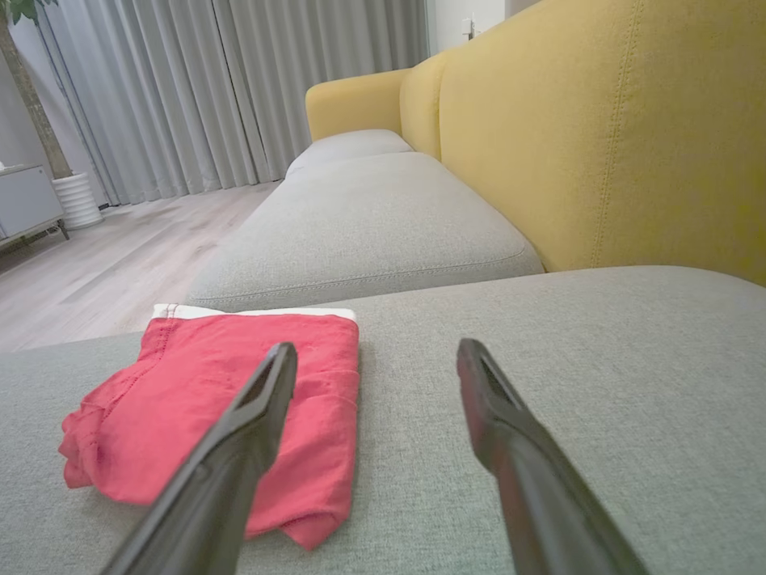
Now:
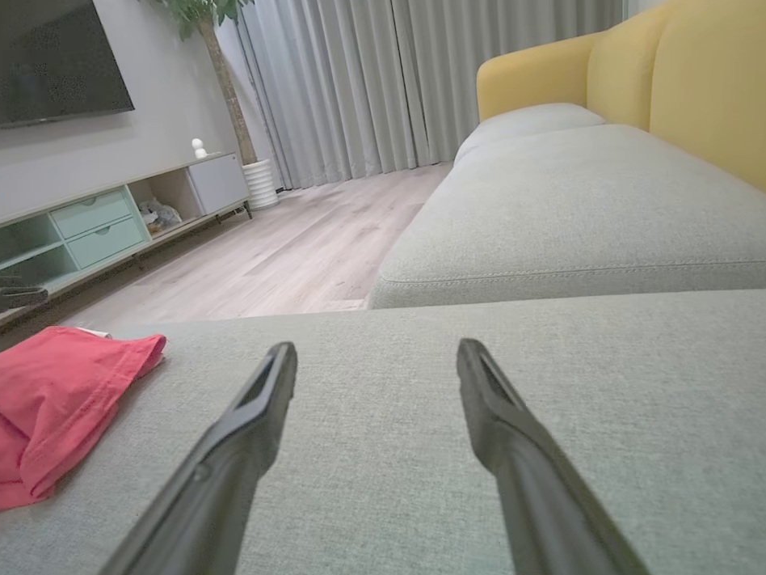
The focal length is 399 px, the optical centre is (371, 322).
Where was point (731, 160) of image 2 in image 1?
[482, 185]
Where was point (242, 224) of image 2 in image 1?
[57, 246]
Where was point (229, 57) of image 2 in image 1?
[30, 58]
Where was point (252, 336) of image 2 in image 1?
[32, 365]
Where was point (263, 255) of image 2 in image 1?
[84, 280]
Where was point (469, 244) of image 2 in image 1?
[268, 261]
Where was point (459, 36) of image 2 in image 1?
[287, 59]
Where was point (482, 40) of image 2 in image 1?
[310, 65]
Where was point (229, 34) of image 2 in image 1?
[29, 33]
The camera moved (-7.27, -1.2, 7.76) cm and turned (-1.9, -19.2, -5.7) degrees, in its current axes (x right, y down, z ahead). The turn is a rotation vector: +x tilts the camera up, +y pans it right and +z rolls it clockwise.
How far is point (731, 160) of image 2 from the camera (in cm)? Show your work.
In image 1: (482, 185)
Lens distortion: too large to triangulate
Depth ≈ 68.9 cm
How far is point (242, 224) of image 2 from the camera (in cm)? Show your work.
In image 1: (57, 246)
Lens distortion: small
Corrected for the turn = (57, 246) rotated by (1.9, 19.2, 5.7) degrees = (240, 226)
Parallax in x = 240 − 242 = -2 px, too small to triangulate
Depth ≈ 291.1 cm
